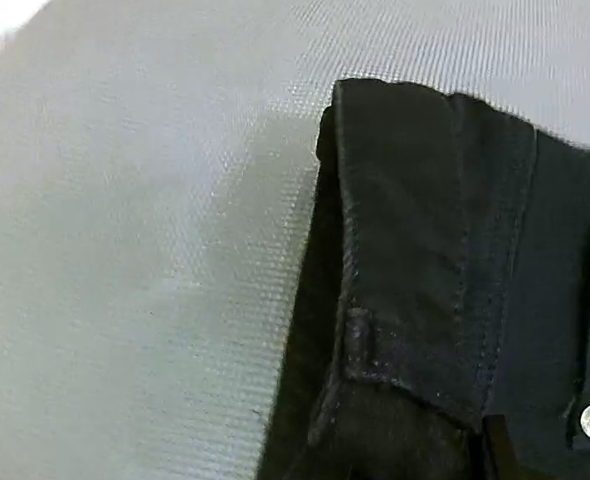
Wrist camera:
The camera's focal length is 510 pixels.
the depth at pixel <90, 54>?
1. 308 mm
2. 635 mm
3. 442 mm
1. 308 mm
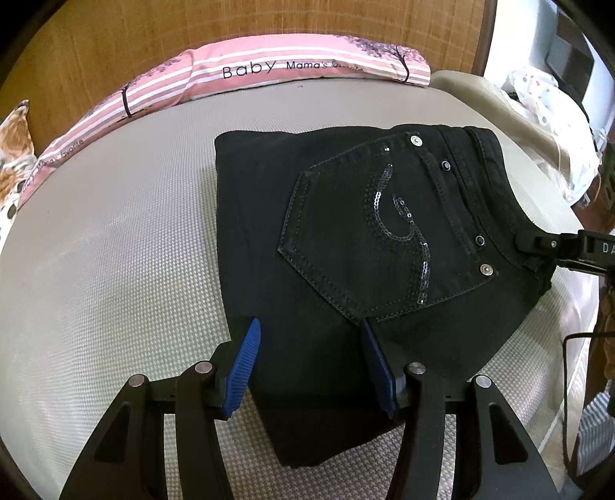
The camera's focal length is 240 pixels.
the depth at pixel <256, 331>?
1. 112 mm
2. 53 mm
1. 112 mm
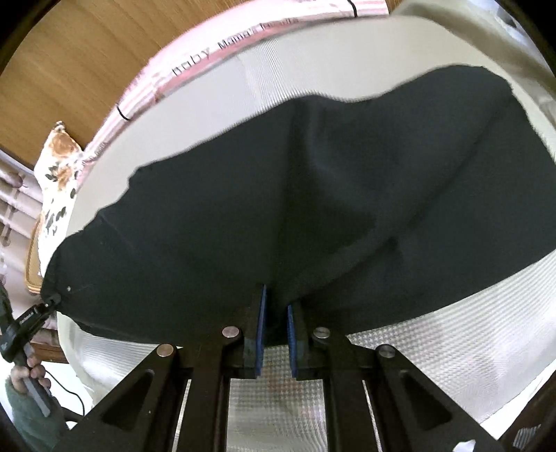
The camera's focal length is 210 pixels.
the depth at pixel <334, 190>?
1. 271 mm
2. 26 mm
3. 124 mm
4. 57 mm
3. 124 mm
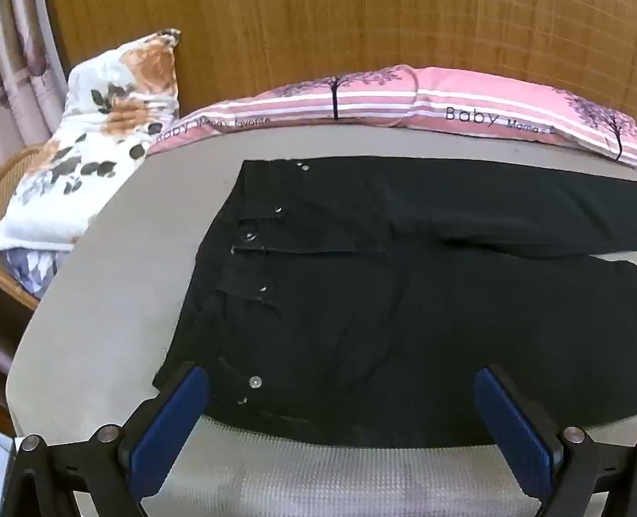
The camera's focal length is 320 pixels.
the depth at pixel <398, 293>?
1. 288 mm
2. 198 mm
1. 288 mm
